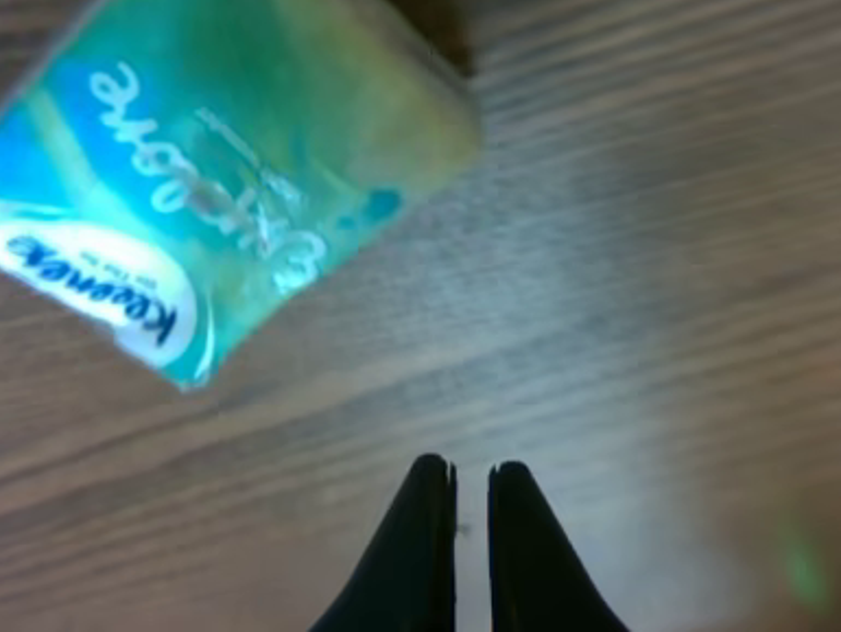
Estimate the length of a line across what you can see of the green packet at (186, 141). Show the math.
Real size ≈ 4.7 cm
Edge pixels: (81, 20), (311, 284)
Size in the image = √((311 − 81)² + (284 − 20)²) = 350 px
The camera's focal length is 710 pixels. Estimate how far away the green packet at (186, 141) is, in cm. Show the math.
Depth = focal length × real size / size in the image = 710 × 4.7 / 350 = 9.5 cm
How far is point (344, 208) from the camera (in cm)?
10.4
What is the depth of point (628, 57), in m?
0.127
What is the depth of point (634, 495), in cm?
20.1
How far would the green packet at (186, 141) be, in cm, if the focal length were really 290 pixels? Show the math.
Depth = focal length × real size / size in the image = 290 × 4.7 / 350 = 3.9 cm
